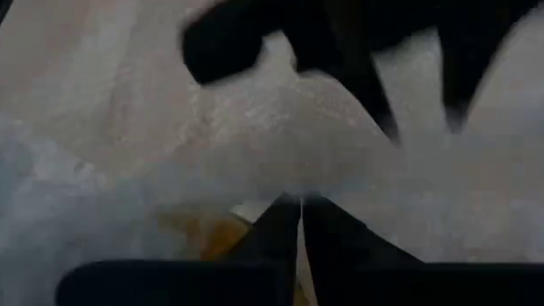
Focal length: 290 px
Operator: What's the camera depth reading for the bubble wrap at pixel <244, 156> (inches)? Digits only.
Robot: 8.6
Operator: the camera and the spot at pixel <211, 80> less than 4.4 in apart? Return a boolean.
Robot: false
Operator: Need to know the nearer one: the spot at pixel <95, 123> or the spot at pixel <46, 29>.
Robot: spot at pixel <95, 123>
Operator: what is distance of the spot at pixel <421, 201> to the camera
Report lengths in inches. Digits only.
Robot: 8.4
